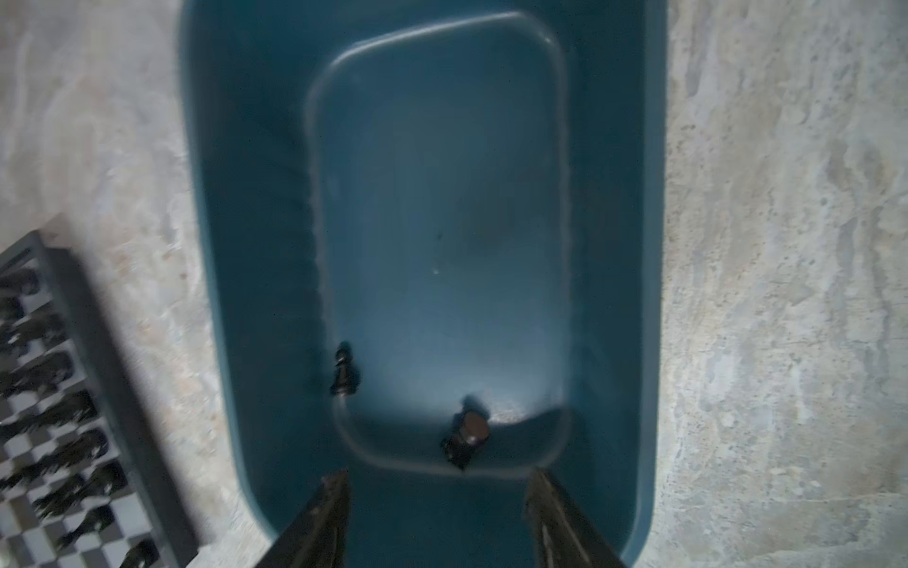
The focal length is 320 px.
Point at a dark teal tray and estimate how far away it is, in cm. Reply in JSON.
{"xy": [427, 148], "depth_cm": 16.7}
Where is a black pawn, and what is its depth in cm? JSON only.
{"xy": [99, 517], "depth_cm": 22.9}
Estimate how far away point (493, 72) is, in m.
0.154
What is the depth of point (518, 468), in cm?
17.4
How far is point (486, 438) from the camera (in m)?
0.173
